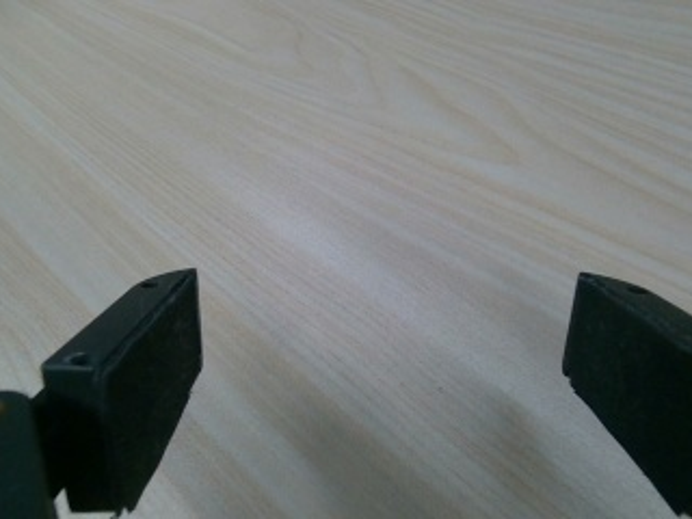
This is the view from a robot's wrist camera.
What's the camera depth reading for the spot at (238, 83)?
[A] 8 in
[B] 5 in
[A] 8 in
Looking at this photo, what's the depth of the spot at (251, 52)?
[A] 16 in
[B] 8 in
[B] 8 in
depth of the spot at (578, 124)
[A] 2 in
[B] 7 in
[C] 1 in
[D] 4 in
[B] 7 in
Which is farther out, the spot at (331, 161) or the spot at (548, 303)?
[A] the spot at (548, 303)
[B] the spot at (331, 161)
[B] the spot at (331, 161)
